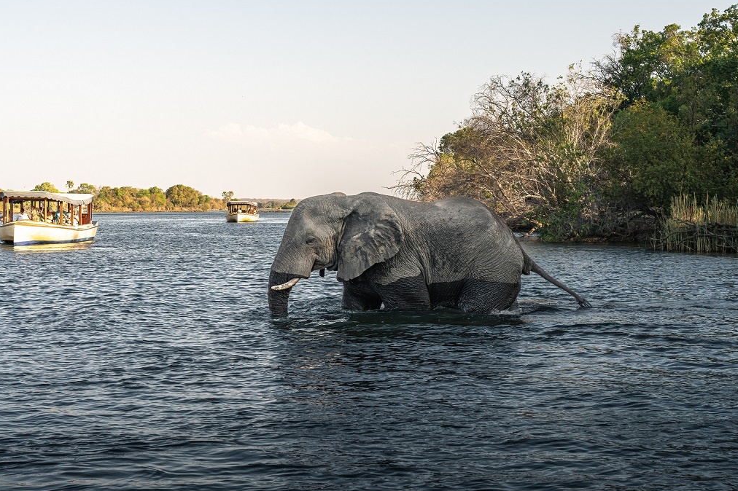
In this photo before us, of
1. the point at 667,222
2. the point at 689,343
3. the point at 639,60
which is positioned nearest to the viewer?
the point at 689,343

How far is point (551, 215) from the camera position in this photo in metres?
42.9

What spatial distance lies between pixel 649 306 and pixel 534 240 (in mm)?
29228

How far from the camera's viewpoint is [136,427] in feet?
25.9

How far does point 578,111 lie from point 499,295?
108 ft

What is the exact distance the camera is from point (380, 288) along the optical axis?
13305mm

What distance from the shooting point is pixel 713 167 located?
130ft

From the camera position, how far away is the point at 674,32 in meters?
71.1

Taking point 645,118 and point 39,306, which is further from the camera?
point 645,118

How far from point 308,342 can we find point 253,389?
292 cm

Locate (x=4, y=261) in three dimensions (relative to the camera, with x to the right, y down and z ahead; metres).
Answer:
(-17.02, 0.77, 36.75)

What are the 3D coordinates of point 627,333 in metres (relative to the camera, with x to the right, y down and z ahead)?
(4.26, 1.45, 13.24)

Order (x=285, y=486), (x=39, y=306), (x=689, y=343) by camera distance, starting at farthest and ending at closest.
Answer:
1. (x=39, y=306)
2. (x=689, y=343)
3. (x=285, y=486)

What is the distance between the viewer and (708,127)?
43541 millimetres

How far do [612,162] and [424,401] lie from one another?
36.8 meters

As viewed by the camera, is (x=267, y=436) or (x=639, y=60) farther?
(x=639, y=60)

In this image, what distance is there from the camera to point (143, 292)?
2211 centimetres

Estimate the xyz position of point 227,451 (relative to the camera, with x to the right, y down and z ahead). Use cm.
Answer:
(-127, 185, 716)

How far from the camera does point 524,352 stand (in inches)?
449

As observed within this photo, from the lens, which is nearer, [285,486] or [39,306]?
[285,486]

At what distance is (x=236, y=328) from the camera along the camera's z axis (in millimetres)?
14371

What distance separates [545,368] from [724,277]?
14.2 meters

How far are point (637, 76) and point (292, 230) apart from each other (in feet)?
199
